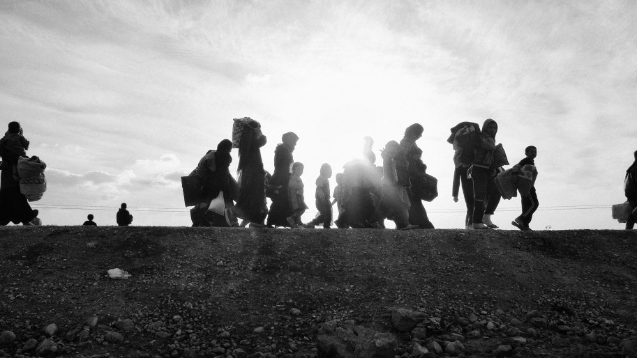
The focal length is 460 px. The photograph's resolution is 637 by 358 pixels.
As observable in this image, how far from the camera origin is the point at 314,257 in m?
6.66

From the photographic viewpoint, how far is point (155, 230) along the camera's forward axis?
711 cm

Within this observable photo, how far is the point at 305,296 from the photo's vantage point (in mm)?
5703

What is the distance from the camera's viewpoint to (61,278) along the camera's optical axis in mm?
5746

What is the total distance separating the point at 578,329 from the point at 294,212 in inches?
221

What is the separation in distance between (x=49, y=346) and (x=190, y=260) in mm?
2084

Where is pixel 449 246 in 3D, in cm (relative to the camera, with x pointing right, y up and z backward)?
(205, -106, -724)

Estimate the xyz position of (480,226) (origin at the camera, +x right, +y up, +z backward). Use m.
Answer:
(3.17, -0.93, -9.05)

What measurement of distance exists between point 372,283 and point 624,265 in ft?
13.7

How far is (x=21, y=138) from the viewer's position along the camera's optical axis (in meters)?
9.05

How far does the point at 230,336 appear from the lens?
4.94 m

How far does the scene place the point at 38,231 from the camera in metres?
6.94

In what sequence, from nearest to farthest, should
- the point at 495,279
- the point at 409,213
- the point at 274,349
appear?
the point at 274,349 < the point at 495,279 < the point at 409,213

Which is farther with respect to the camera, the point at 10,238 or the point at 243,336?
the point at 10,238

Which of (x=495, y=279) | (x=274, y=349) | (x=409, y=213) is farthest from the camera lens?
(x=409, y=213)

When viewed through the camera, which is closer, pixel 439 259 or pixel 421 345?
pixel 421 345

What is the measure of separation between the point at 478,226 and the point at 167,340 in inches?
251

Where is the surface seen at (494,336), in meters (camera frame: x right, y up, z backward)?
(1.92, -1.72, -5.06)

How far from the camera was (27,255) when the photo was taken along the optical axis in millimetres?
6250

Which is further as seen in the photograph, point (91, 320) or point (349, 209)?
point (349, 209)

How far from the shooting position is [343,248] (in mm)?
6961

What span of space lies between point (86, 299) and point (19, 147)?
5.14 m

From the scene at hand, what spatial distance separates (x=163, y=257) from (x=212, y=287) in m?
1.06
